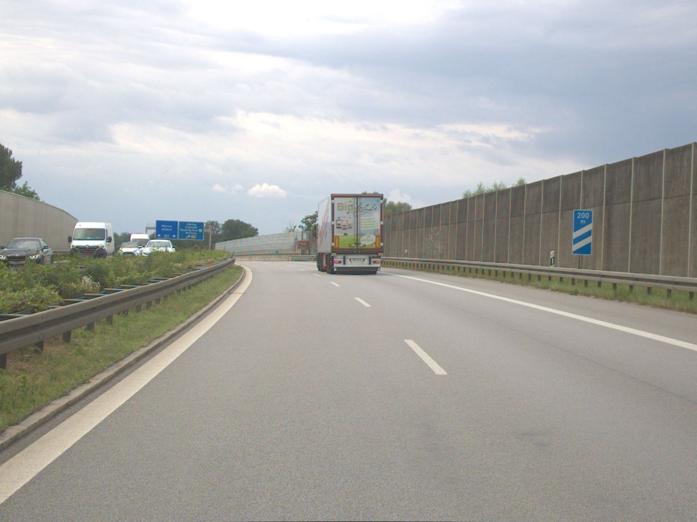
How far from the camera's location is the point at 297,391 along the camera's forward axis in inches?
594

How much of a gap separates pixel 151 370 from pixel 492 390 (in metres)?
4.42

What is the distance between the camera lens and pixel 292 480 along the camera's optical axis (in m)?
9.58

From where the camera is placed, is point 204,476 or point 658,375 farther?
point 658,375

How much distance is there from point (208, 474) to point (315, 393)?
520cm

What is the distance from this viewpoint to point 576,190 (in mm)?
58896

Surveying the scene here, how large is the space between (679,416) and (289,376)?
204 inches

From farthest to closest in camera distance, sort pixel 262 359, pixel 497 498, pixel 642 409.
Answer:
1. pixel 262 359
2. pixel 642 409
3. pixel 497 498

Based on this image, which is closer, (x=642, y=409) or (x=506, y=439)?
(x=506, y=439)

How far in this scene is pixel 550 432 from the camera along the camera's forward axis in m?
11.9

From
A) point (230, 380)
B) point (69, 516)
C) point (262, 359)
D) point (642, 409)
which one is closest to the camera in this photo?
point (69, 516)

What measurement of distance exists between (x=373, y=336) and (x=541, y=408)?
408 inches

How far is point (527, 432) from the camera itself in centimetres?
1189

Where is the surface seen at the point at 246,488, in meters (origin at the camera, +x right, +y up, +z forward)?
(-0.63, -1.40, 9.24)

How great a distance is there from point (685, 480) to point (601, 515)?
1.38 meters

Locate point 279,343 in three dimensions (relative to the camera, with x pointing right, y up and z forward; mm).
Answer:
(-1018, -1216, 22166)

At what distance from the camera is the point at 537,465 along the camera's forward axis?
10211 millimetres

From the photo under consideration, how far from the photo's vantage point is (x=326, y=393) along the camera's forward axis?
1493 cm

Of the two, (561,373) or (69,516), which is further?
(561,373)

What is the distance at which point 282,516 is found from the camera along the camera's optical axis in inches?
325

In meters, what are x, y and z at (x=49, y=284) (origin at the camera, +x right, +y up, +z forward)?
(-3.75, -0.30, 18.69)

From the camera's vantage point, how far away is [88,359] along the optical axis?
16.4 metres

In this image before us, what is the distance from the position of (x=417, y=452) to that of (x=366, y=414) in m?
2.38
